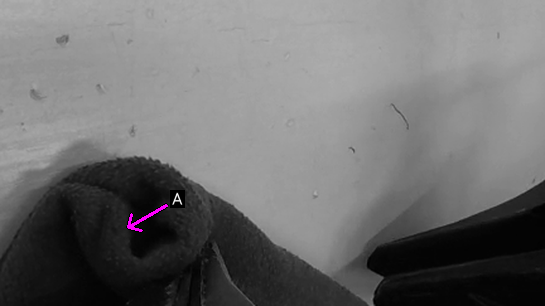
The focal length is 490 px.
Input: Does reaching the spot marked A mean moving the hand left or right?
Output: Left
